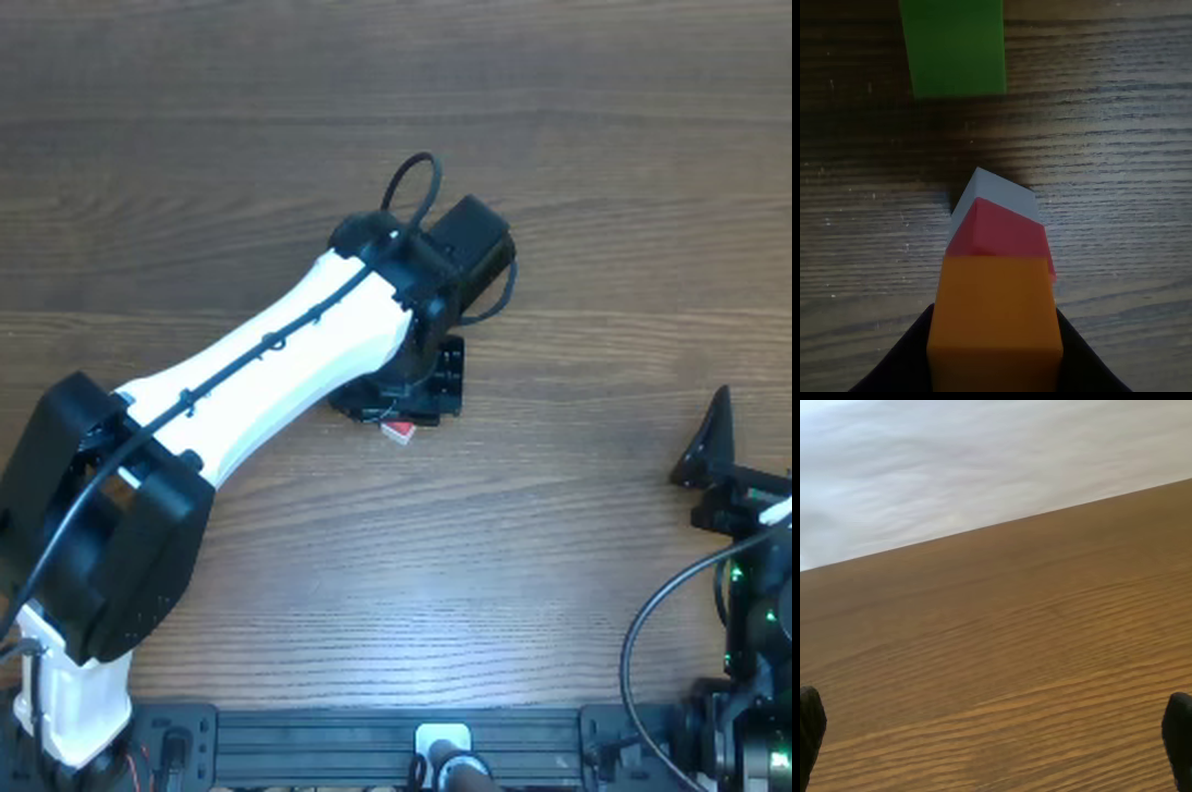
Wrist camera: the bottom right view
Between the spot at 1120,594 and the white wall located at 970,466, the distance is 12.5 inches.
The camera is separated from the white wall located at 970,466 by 22.3 inches.
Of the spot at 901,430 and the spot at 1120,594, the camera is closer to the spot at 1120,594.
